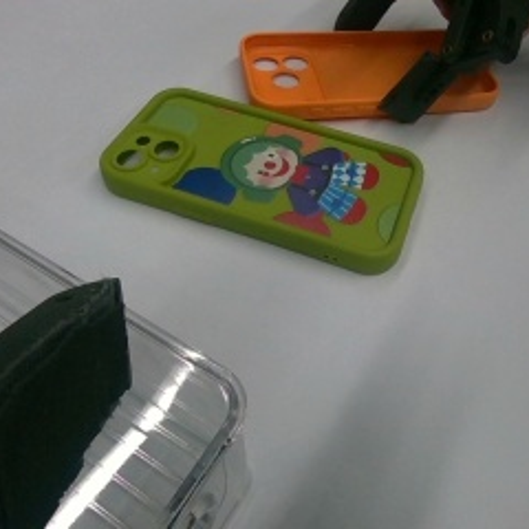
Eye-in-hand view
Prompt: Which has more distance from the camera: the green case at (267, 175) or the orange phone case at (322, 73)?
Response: orange phone case

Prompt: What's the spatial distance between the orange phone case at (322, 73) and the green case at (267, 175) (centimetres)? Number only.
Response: 10.5

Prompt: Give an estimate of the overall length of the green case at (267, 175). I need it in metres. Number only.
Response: 0.149

